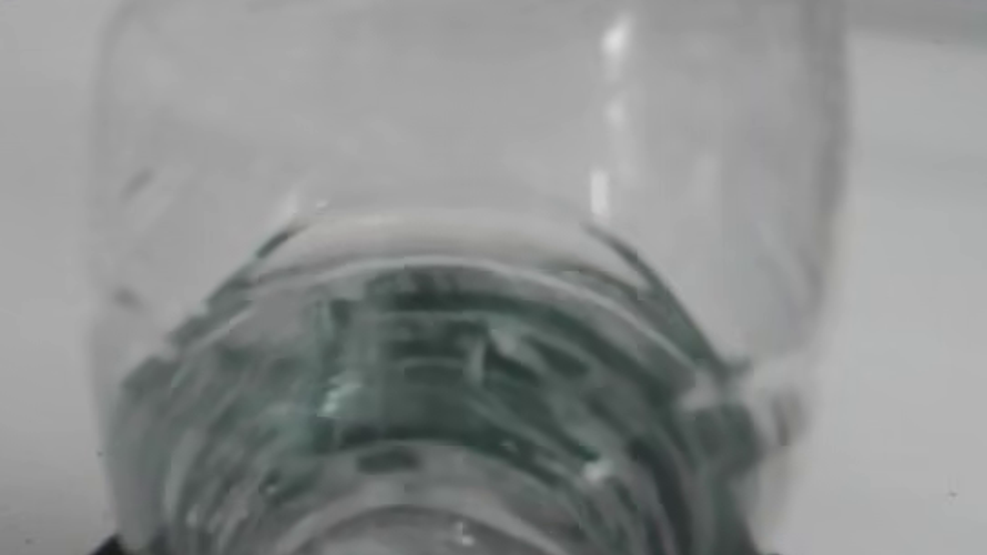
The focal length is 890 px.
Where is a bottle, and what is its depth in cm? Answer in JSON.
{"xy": [470, 171], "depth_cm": 32.7}
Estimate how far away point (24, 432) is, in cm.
19.8
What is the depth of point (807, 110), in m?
0.380
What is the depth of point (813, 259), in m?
0.279
